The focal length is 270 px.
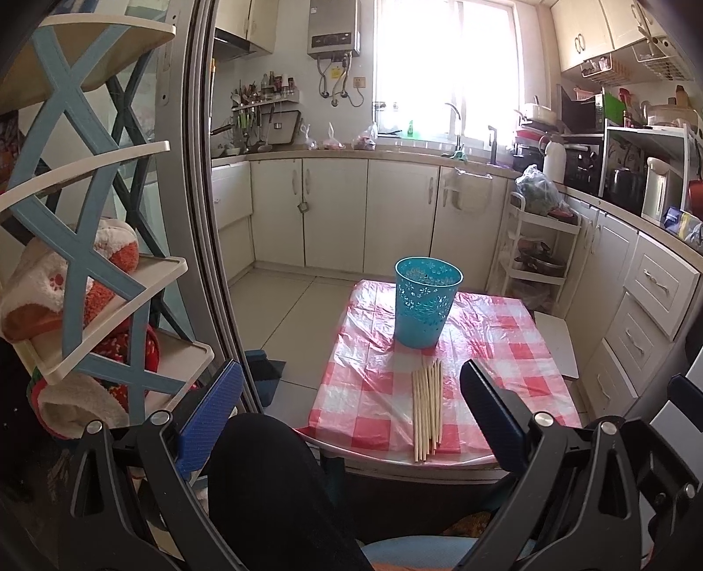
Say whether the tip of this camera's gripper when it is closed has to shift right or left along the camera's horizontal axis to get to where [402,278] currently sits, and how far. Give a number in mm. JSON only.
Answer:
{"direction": "right", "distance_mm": 96}

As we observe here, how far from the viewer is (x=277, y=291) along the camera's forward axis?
5.053ft

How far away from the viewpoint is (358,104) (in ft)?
5.19

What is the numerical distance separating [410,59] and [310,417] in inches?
83.20

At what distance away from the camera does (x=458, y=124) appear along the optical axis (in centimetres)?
152.2

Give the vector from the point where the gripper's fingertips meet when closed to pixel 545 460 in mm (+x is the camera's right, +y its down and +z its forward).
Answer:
(52, 12, -85)

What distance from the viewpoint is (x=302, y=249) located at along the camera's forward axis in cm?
162.5

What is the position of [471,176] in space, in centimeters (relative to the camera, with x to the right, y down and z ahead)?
(54.8, -49.1, 106.2)

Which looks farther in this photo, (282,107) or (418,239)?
(282,107)

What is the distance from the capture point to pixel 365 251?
5.037 feet

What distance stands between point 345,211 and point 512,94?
5.038ft

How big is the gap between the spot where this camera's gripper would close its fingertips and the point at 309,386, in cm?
91.0

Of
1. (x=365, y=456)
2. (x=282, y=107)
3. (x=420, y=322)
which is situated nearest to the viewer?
(x=365, y=456)

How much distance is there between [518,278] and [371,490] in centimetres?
109.0

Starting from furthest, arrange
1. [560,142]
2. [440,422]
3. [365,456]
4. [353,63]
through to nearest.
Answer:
[353,63], [560,142], [440,422], [365,456]

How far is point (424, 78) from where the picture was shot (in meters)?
1.43

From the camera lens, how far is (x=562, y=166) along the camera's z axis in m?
1.03

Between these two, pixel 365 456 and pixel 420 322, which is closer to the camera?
pixel 365 456

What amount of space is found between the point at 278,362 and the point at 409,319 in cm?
71.6

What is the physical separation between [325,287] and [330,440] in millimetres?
1270

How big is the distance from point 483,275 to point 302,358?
106.9cm

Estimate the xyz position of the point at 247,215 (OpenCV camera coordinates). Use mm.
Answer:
(-630, -427, 1544)

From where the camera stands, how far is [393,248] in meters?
1.48

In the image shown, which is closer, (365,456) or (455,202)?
(365,456)

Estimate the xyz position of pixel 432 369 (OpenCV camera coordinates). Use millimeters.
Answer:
(157, 161, 481)

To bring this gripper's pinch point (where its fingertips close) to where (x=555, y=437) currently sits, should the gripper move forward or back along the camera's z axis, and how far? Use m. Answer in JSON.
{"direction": "back", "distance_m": 0.078}

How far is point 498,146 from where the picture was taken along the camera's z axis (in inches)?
60.04
